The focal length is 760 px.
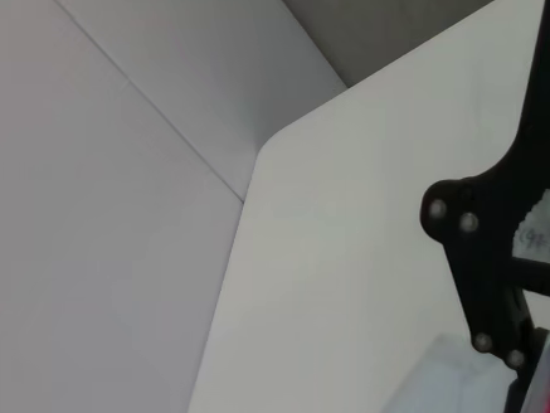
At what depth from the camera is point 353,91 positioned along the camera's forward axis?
65.5cm

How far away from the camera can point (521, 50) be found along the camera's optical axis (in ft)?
1.670

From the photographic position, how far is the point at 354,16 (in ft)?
2.739

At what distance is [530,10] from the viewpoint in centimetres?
53.4

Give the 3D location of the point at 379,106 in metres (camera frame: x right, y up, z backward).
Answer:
(0.081, 0.078, -0.600)

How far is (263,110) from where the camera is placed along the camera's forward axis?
738 mm

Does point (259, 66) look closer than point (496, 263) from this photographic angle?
No

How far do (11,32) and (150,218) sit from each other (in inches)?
6.07

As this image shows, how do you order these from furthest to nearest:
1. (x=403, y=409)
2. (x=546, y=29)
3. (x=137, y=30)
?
(x=137, y=30) > (x=403, y=409) > (x=546, y=29)

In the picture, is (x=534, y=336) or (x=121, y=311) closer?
(x=534, y=336)

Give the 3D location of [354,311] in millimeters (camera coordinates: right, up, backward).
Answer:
(47, -62, -449)

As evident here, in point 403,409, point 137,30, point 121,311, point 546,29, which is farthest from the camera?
point 137,30

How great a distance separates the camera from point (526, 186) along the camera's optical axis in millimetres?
173

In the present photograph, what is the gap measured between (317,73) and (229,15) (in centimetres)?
14.6

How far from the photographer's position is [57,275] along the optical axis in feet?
1.553

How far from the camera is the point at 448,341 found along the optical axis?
0.379 metres

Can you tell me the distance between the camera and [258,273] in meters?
0.560

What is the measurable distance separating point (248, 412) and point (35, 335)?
5.21 inches

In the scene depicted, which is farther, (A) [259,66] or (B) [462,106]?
(A) [259,66]

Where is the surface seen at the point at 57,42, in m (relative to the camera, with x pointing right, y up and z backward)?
(-0.152, 0.115, -0.549)

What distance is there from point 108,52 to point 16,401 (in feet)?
0.914

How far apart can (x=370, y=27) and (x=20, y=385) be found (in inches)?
22.11

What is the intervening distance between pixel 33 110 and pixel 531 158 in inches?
15.87
